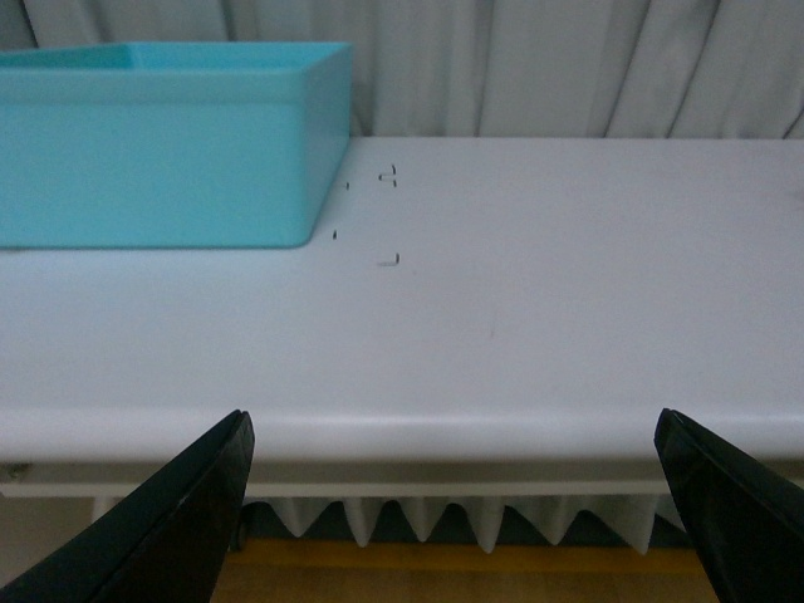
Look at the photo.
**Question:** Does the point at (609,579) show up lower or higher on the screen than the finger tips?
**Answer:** Lower.

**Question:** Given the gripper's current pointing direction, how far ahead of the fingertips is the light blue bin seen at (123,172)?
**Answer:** 10.3 inches.

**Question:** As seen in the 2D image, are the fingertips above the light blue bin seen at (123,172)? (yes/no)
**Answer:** No.

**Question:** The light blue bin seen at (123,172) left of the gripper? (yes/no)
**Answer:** Yes.

